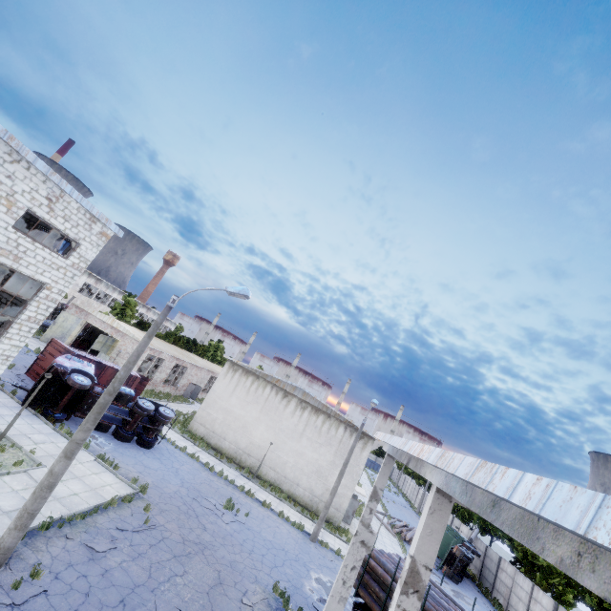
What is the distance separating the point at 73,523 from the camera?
1148 centimetres

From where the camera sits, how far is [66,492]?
13.0m

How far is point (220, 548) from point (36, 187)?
1851 centimetres

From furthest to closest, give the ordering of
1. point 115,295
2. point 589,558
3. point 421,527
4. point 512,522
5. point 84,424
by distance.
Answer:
point 115,295
point 84,424
point 421,527
point 512,522
point 589,558

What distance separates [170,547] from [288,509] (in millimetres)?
13688

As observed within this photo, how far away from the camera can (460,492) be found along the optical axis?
4.56 metres

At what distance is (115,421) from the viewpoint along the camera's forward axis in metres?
20.9

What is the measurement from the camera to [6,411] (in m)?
16.5

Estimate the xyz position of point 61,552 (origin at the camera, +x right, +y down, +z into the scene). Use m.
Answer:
(-8.05, 8.15, 10.09)

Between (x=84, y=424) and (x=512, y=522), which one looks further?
(x=84, y=424)

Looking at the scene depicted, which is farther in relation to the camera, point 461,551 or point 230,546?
point 461,551

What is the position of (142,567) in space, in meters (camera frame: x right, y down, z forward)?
(-5.99, 9.64, 11.23)

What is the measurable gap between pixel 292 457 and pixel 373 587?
1565 cm

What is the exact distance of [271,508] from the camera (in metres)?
22.5

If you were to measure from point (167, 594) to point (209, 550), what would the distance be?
3806 mm

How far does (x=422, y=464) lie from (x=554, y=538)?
15.0 ft

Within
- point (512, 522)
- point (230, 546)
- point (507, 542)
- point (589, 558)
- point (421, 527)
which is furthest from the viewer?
point (507, 542)

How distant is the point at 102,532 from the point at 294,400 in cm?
1922

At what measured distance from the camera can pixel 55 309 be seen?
163 ft

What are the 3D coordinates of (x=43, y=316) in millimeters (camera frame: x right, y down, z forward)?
(-13450, 563, 15680)

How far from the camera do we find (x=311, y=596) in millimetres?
14961

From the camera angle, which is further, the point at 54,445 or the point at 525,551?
the point at 525,551

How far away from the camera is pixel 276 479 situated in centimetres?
2752
